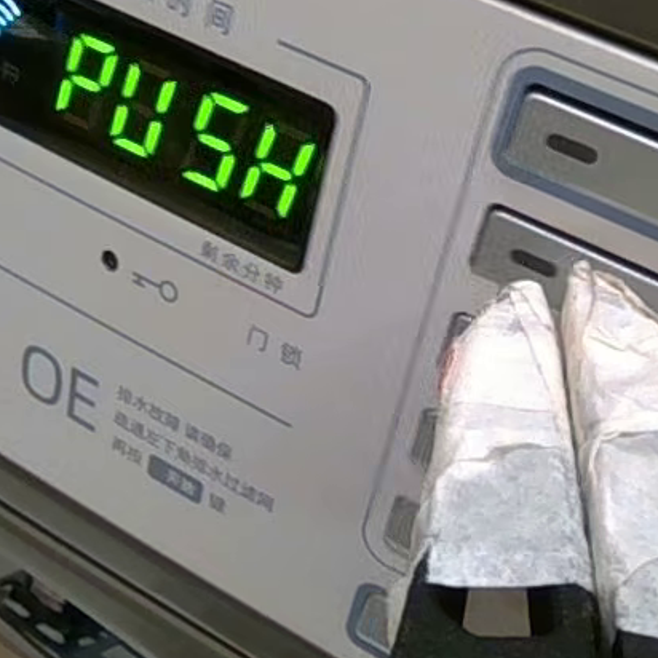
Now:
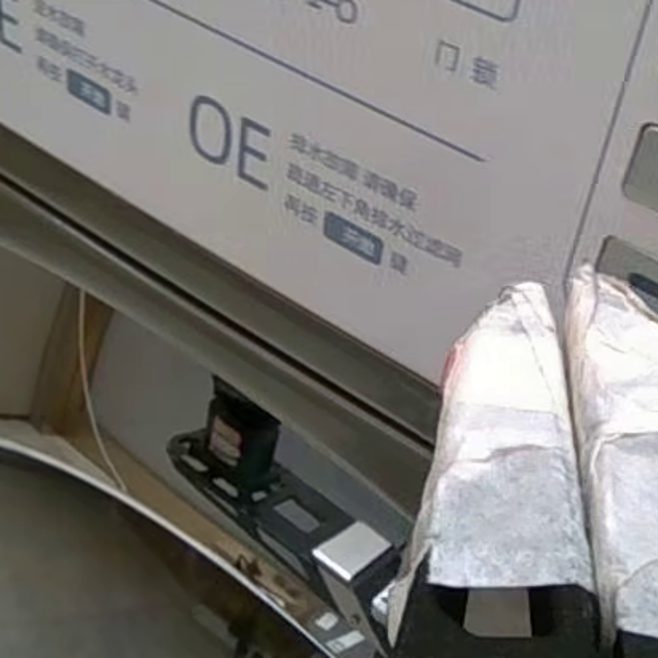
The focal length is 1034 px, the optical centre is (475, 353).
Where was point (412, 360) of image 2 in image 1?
[232, 584]
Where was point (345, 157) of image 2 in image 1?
[167, 411]
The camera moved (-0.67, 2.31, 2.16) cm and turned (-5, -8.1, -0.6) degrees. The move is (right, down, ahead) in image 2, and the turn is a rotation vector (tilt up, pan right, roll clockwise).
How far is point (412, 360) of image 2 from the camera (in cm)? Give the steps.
In image 1: (232, 584)
Lens distortion: small
Corrected for the turn = (232, 584) rotated by (5, 8.1, 0.6) degrees = (383, 485)
Shift in y = 485 - 360 = 125 px
Pixels from centre = 485 - 353 = 132 px
Depth = (focal length × move down - pixels from centre × move ahead) / shift = (1034 × 2.31 - 132 × 2.16) / 125 = (2388.54 - 285.12) / 125 = 2103.42 / 125 = 16.8 cm
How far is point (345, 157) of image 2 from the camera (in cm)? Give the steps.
In image 1: (167, 411)
Lens distortion: small
Corrected for the turn = (167, 411) rotated by (5, 8.1, 0.6) degrees = (321, 318)
Shift in y = 318 - 157 = 161 px
Pixels from centre = 318 - 353 = -35 px
Depth = (focal length × move down - pixels from centre × move ahead) / shift = (1034 × 2.31 - (-35) × 2.16) / 161 = (2388.54 - (-75.6)) / 161 = 2464.14 / 161 = 15.3 cm
